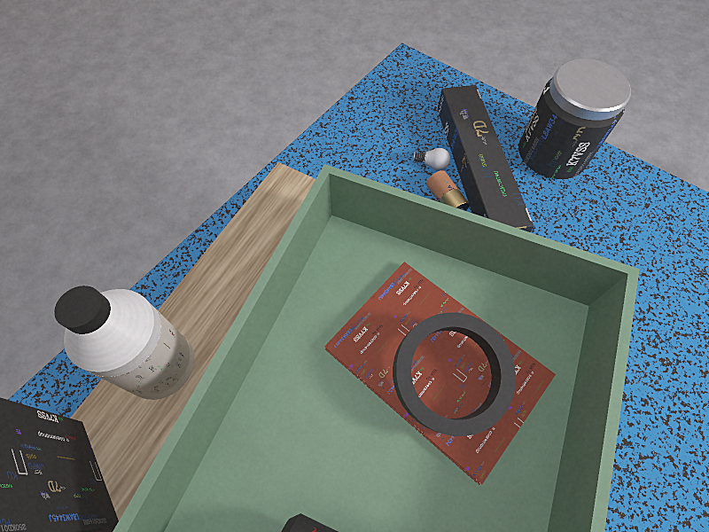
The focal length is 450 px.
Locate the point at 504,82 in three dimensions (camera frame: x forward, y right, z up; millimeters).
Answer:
(1794, 603, 739)

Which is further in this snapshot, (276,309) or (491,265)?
(491,265)

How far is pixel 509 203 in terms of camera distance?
468mm

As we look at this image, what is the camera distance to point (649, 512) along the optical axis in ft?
1.208

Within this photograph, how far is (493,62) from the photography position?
184.8 cm

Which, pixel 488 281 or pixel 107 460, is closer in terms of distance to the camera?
pixel 107 460

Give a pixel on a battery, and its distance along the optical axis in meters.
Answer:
[447,191], 0.489 meters

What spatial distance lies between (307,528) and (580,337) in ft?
0.994

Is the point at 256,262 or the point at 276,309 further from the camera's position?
the point at 256,262

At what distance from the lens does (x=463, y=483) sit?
374 mm

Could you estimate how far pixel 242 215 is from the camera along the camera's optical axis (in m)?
0.502

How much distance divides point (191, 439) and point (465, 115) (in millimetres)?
442

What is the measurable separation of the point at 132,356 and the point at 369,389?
20.0 cm

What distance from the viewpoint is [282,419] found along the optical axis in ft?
1.301

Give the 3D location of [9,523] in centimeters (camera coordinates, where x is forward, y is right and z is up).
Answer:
(24.8, -19.2, -14.3)

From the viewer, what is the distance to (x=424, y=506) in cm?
36.6

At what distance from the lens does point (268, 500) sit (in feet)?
1.204

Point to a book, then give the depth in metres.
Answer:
[436, 368], 0.409 metres

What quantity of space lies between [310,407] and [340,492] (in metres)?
0.074

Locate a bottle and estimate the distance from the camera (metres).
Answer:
(124, 341), 0.318 metres

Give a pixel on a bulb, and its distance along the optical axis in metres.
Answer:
[433,159], 0.515 metres
